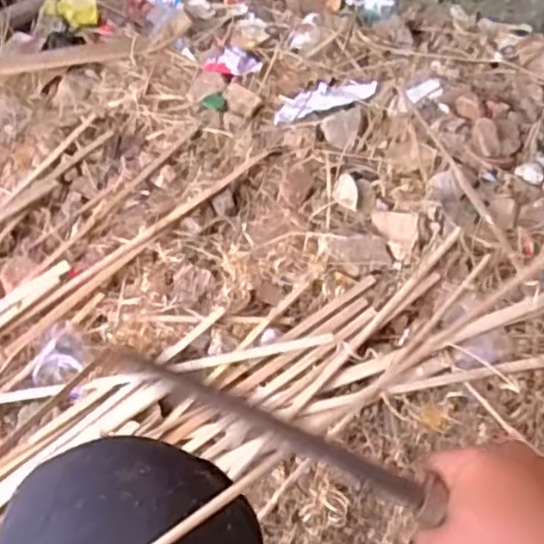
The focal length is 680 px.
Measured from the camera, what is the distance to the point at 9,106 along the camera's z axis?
4.470ft

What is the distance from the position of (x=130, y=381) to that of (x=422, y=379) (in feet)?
1.298

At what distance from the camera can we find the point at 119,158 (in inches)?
48.46

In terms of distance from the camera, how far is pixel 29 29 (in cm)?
153.1

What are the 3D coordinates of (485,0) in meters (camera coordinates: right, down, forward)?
(0.431, -0.544, 1.370)

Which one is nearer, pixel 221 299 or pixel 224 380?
pixel 224 380

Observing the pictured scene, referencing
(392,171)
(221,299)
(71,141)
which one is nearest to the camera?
(221,299)

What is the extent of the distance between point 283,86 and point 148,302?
0.537 m

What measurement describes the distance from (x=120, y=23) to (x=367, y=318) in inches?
35.76

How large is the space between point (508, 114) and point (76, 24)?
0.890 meters

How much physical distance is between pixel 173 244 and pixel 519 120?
62.8 cm

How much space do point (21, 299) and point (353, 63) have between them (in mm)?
751

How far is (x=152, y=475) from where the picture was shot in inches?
16.65

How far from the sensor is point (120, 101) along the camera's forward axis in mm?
1331

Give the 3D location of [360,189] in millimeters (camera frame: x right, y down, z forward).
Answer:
(143, -132, 1098)

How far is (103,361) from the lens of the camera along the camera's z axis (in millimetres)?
952

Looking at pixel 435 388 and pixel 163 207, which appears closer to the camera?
pixel 435 388

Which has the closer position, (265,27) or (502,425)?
(502,425)

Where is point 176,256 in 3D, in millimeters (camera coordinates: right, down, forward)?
(-144, -22, 1056)

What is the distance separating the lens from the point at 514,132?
1.138m

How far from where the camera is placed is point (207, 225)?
109.6cm

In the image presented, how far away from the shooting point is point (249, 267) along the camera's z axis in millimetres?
1010

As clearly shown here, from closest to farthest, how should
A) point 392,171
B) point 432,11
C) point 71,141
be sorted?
point 392,171
point 71,141
point 432,11
